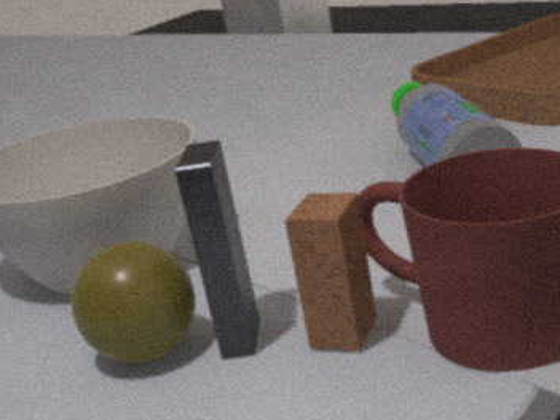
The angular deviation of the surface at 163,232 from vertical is 28°.
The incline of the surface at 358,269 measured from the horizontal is 90°.
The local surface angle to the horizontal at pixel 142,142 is 75°.
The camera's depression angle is 22°.
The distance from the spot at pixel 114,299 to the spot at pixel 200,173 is 7 centimeters.
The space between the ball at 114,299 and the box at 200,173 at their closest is 1 centimeter.
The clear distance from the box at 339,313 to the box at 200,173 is 3 centimeters.
